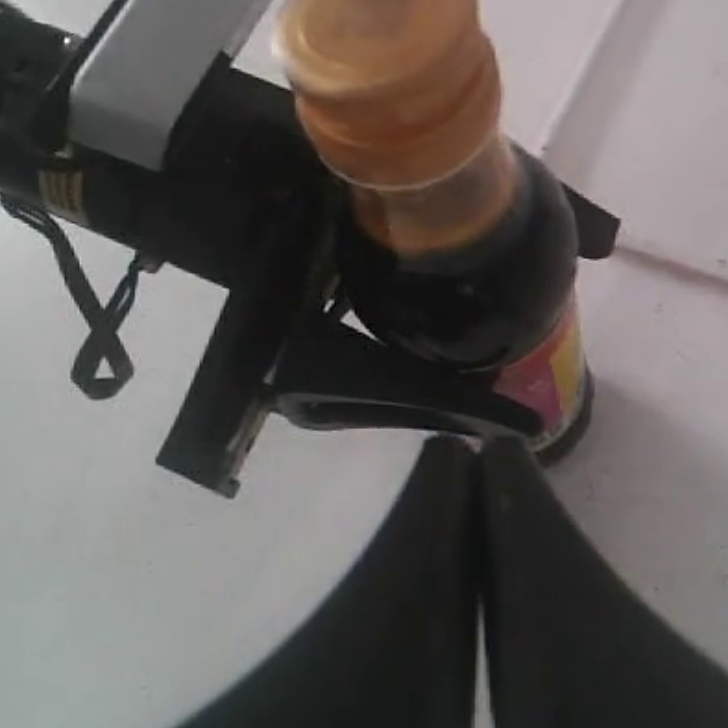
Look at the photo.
how much further forward from the gripper tips to the bottle near (459, 228)
(1) 0.06 m
(2) 0.10 m
Answer: (2)
